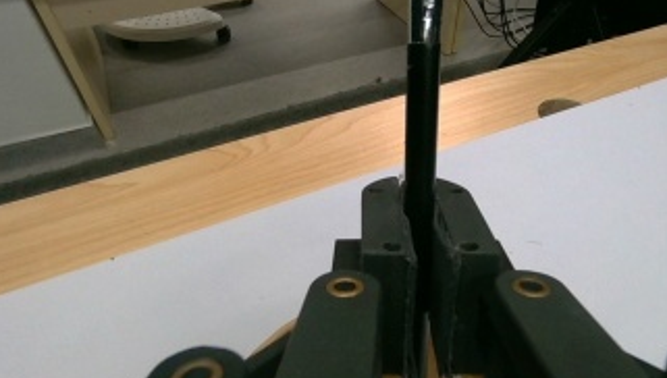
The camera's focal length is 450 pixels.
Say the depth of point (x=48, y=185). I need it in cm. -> 121.3
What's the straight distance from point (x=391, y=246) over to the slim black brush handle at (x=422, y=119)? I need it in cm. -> 2.6
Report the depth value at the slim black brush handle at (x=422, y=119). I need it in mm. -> 89
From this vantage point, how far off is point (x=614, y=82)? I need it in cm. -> 39.0
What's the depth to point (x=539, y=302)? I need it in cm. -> 6.6
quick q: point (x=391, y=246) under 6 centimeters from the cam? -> no
